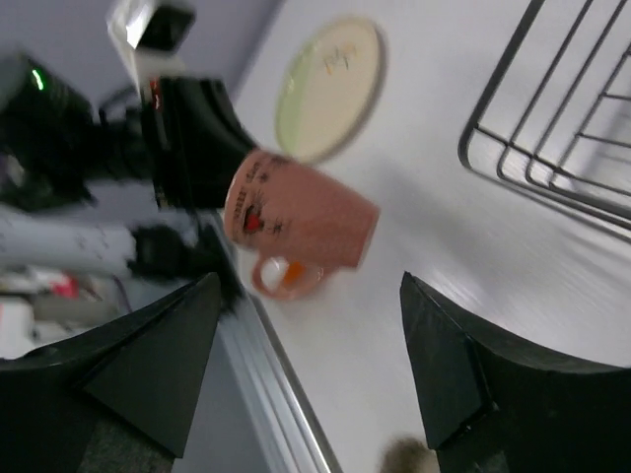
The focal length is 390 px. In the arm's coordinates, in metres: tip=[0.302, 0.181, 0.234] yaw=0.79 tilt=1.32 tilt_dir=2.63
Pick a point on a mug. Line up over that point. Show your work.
Mug: pixel (290, 212)
Spot straight below the gripper: (530, 325)
Offset right in the image ≈ -0.060 m
Offset up in the image ≈ 0.058 m
Image right, in the arm's axes = (cos(yaw), sin(yaw)) = (cos(0.79), sin(0.79)) = (0.704, 0.710)
Image up, in the arm's axes = (-sin(yaw), cos(yaw)) = (-0.710, 0.704)
Move = offset right × image right + offset up × image up = -0.060 × (0.704, 0.710) + 0.058 × (-0.710, 0.704) = (-0.083, -0.002) m
Target = tip + move = (0.302, 0.181) + (-0.083, -0.002) = (0.219, 0.179) m
Distance to move = √((-0.083)² + (-0.002)²) = 0.083 m
Already lined up (within 0.02 m)? 0.083 ≥ 0.02, so no
